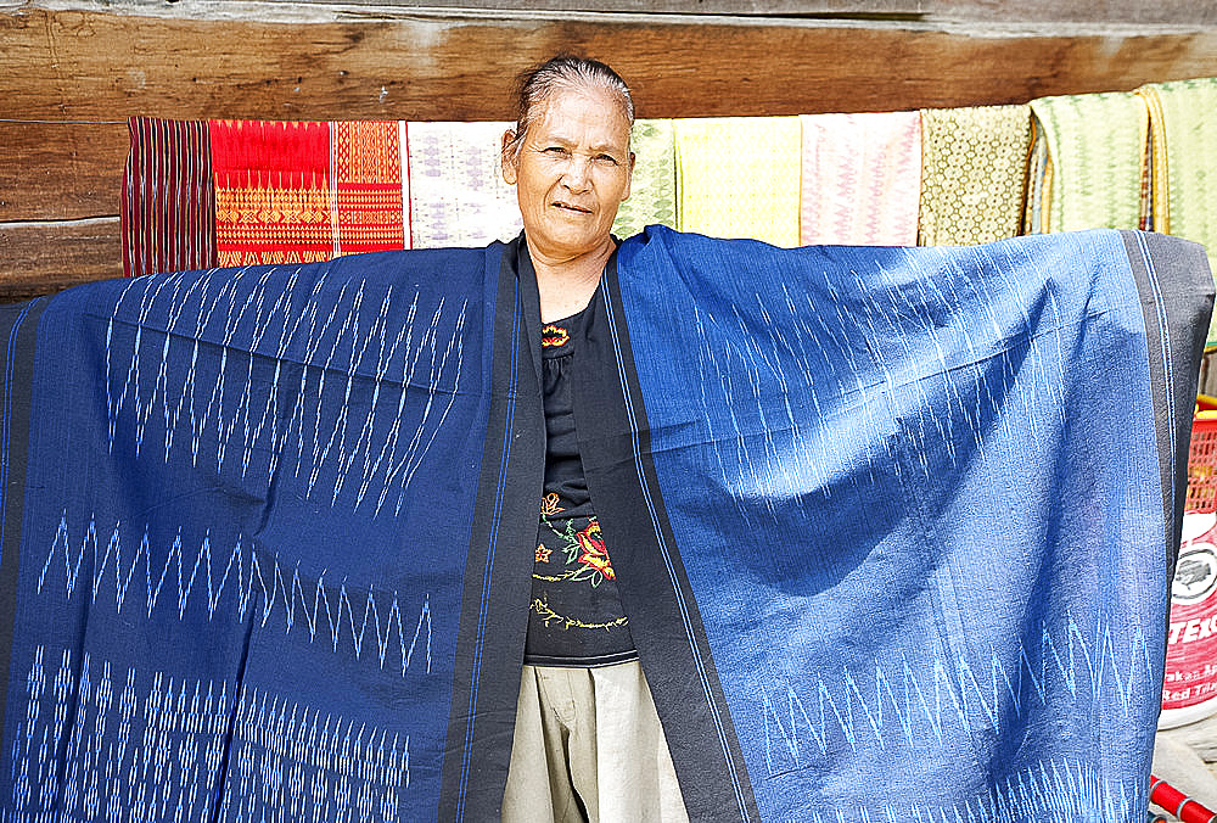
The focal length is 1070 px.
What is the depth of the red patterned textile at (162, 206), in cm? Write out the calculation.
Edges: (164, 118), (170, 272)
Real size: about 29.7 cm
Apparent size = sqrt((170 - 164)^2 + (272 - 118)^2) = 154 px
Distance = focal length * real size / apparent size = 1070 * 29.7 / 154 = 206.4 cm
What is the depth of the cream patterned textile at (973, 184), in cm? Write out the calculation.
Edges: (973, 107), (973, 244)
Real size: about 30.7 cm
Apparent size = 244 - 107 = 137 px
Distance = focal length * real size / apparent size = 1070 * 30.7 / 137 = 239.8 cm
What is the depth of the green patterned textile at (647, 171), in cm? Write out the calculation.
Edges: (639, 119), (639, 232)
Real size: about 23.6 cm
Apparent size = 232 - 119 = 113 px
Distance = focal length * real size / apparent size = 1070 * 23.6 / 113 = 223.5 cm
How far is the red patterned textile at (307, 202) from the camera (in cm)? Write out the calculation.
Edges: (215, 193), (404, 193)
Real size: about 37.5 cm
Apparent size = 404 - 215 = 189 px
Distance = focal length * real size / apparent size = 1070 * 37.5 / 189 = 212.3 cm
